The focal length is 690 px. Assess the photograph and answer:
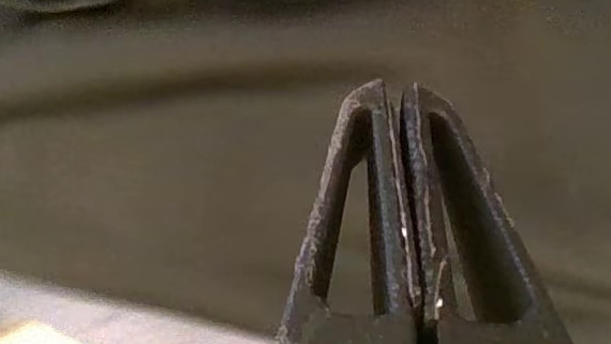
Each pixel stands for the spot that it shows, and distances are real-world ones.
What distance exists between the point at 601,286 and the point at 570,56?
0.10 meters

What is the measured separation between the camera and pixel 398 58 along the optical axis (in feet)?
0.97

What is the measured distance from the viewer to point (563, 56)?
0.28 metres

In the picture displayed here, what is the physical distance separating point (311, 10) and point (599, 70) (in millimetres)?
127

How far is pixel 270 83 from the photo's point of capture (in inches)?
12.29

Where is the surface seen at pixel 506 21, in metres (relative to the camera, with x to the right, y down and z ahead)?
(0.086, -0.064, 0.288)

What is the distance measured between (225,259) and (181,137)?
0.06m

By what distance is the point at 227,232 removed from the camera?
0.32 meters

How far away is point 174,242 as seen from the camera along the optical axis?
1.099 feet

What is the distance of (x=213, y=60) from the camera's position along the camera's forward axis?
31.6 cm

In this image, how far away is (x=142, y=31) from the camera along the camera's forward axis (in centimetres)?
33.3

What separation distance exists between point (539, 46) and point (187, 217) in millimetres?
177

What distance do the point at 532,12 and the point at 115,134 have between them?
0.677 ft

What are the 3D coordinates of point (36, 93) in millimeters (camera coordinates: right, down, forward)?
(-140, -41, 364)

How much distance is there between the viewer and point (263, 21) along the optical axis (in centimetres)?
31.1

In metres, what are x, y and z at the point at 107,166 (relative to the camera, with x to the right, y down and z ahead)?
(-0.098, -0.003, 0.350)

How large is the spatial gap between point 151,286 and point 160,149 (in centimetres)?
6.8

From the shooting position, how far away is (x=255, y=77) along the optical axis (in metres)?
0.31
